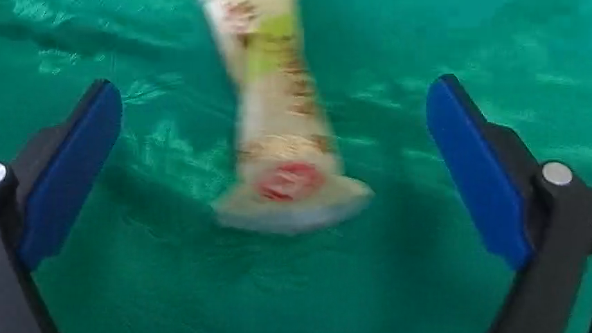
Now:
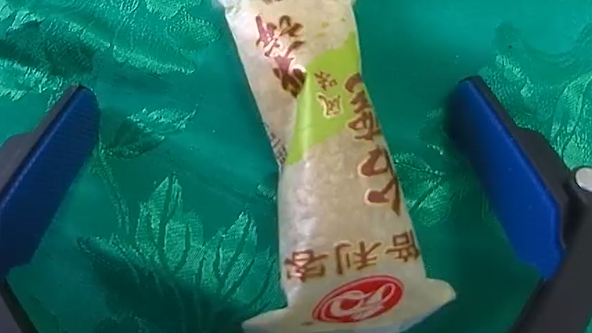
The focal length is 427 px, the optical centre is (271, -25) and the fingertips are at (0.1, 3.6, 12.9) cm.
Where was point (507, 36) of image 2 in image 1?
[430, 17]
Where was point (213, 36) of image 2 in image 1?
[198, 22]
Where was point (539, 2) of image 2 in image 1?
out of view
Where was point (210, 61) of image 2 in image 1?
[196, 39]
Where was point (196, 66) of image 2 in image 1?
[186, 43]
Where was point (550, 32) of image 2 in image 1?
[467, 14]
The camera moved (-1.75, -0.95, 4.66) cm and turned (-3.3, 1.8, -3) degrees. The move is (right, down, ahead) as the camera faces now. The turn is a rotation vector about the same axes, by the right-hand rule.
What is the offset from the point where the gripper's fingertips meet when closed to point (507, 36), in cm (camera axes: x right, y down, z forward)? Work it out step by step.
Match in image 1: (430, 17)
Lens distortion: too large to triangulate
Depth ≈ 11.5 cm
Right of the camera ≈ 7.2 cm
Down from the camera ≈ 1.9 cm
Offset = (right, down, depth) - fingertips = (7.2, 1.9, 11.5) - (0.1, 3.6, 12.9) = (7.1, -1.7, -1.4) cm
If I closed now, would that point be between the fingertips? no
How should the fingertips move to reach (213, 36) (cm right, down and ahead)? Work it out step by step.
Match in image 1: (198, 22)
Lens distortion: small
Corrected for the turn = (198, 22) rotated by (3.3, -1.8, 3) degrees = (183, -7)
Shift in y = -7 - 36 = -43 px
Pixels from centre = -7 - (-25) = 18 px
Depth = (focal length * move down - pixels from centre * move ahead) / shift = (427 * (-0.95) - 18 * 4.66) / (-43) = (-405.65 - 83.88) / (-43) = -489.53 / (-43) = 11.4 cm
Right of the camera = (x - centre x) * depth / focal length = (213 - 271) * 11.4 / 427 = -1.5 cm
Down from the camera = (y - centre y) * depth / focal length = (36 - (-25)) * 11.4 / 427 = 1.6 cm
Offset = (right, down, depth) - fingertips = (-1.5, 1.6, 11.4) - (0.1, 3.6, 12.9) = (-1.6, -2.0, -1.5) cm
If I closed now, would that point be between the fingertips? no
